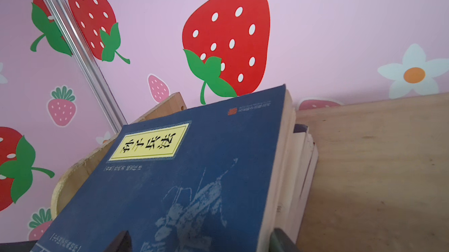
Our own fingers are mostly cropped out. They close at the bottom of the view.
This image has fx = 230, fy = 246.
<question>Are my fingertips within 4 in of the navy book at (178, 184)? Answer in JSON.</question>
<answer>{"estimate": true}</answer>
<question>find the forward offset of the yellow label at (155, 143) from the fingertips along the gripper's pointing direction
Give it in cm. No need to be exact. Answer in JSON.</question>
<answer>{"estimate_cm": 10}</answer>
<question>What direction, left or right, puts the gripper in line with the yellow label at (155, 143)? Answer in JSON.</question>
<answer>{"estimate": "left"}</answer>
